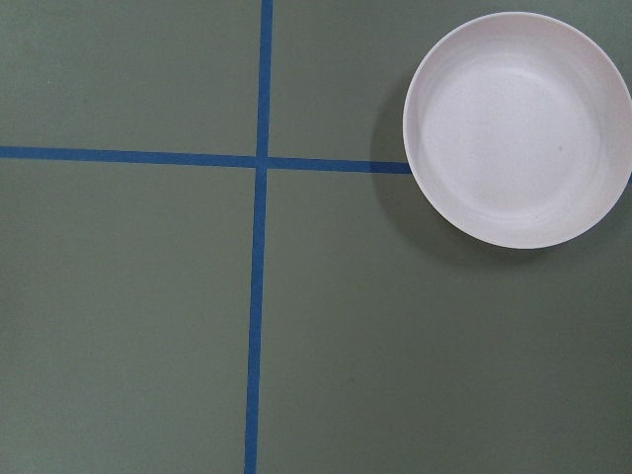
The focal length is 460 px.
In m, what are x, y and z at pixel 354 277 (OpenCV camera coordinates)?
(0.033, 0.033, 0.392)

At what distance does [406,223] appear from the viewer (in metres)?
0.40

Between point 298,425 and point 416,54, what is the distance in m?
0.33

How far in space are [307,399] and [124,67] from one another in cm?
32.3

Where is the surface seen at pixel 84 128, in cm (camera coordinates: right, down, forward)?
(-19.7, -9.4, 39.0)

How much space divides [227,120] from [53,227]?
171 mm

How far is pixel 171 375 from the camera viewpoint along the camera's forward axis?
38.1cm

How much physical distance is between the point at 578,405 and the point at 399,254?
20.2 cm

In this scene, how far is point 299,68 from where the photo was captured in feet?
1.31

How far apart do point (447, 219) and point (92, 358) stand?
0.32m

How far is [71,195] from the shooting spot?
386 mm

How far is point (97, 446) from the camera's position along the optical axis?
0.38 meters

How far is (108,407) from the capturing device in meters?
0.38

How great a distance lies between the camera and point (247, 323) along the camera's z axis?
0.39m

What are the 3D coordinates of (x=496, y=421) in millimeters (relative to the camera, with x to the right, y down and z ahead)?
(154, 155, 390)

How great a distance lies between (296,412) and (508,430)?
18.1 cm

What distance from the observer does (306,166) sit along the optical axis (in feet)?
1.30

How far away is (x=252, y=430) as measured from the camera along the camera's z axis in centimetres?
38.2
